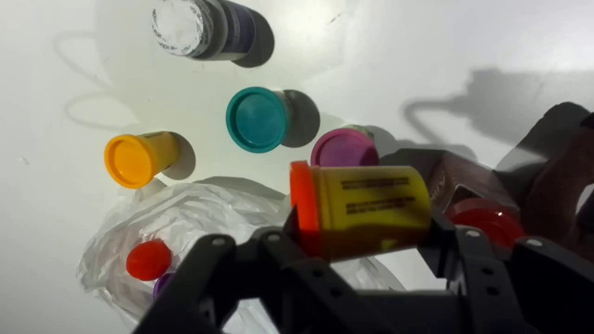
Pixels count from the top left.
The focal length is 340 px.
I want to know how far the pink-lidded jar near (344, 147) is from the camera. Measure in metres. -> 0.254 metres
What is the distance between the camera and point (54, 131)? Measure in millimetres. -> 395 millimetres
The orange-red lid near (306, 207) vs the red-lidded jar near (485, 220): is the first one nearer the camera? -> yes
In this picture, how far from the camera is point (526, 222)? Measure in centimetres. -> 23.2 centimetres
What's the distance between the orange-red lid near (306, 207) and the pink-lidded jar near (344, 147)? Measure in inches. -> 4.8 inches
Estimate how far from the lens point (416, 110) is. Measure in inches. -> 11.0 inches
